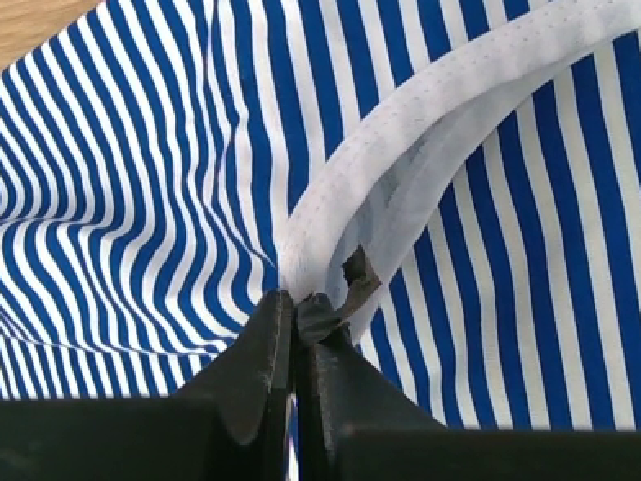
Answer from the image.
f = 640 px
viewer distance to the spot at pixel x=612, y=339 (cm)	16
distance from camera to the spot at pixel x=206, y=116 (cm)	19
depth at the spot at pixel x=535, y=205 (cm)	16
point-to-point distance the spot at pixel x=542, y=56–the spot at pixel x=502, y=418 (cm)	9
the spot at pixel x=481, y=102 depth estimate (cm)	15
